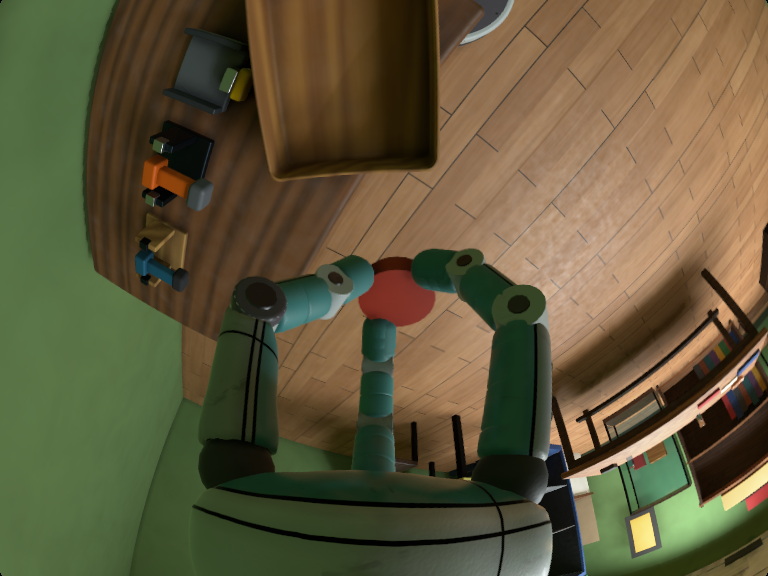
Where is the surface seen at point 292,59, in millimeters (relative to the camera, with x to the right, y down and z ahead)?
(-124, -309, 290)

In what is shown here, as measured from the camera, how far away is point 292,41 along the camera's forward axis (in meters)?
0.272

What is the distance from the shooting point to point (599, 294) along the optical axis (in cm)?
157.1

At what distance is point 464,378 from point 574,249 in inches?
50.85

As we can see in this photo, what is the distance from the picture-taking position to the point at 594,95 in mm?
842

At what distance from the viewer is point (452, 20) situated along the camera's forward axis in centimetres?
25.5

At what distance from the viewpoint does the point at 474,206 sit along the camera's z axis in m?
1.257

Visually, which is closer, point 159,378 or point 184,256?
point 184,256

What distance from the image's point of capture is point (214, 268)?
0.524 metres

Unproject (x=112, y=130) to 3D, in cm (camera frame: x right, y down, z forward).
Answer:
(-52.0, -30.2, 31.4)

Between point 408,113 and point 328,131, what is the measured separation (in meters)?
0.114

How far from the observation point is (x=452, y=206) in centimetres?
126.4

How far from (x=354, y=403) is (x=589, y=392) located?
251.1cm

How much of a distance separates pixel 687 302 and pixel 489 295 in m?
3.182

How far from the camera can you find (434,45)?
0.239 meters

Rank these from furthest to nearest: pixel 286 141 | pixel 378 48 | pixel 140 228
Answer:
pixel 140 228, pixel 286 141, pixel 378 48

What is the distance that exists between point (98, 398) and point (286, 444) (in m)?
2.826

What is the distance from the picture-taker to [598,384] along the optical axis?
235.0 cm

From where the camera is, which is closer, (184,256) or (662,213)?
(184,256)

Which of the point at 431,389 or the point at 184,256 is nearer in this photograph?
the point at 184,256

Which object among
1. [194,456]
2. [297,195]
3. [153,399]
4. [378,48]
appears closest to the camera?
[378,48]

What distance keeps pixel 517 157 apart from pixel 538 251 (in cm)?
54.3

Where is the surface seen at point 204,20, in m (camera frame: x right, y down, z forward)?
(-0.264, -0.394, 0.231)
